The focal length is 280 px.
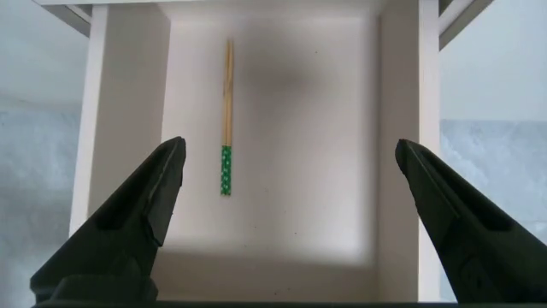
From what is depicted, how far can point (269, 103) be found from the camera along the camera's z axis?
1.356ft

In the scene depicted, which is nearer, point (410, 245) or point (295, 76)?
point (410, 245)

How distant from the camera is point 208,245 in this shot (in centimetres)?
40.1

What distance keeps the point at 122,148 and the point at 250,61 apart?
0.702ft

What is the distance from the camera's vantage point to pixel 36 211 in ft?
2.806

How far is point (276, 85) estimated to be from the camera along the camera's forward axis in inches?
16.22

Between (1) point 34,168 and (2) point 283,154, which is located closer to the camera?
(2) point 283,154

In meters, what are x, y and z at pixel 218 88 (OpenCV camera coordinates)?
(-0.078, -0.098, 0.420)

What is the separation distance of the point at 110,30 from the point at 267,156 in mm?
242

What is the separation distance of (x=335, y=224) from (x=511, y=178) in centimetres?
59.3

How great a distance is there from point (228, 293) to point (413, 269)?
0.803ft

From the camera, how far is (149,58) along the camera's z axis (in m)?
0.372

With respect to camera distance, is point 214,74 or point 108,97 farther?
point 214,74

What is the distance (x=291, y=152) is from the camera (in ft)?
1.330

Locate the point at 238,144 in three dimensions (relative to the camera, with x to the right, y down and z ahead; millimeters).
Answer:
(-47, -14, 415)

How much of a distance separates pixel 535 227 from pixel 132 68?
92.5cm

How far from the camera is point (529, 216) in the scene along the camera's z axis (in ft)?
2.199

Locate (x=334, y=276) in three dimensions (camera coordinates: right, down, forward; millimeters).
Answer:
(87, 168, 376)

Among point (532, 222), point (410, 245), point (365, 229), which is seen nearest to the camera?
point (410, 245)

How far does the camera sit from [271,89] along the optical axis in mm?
413

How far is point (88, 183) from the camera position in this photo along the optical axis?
0.936 feet

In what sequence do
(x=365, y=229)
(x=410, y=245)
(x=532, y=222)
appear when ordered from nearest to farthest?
(x=410, y=245)
(x=365, y=229)
(x=532, y=222)

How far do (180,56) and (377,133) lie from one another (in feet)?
1.016
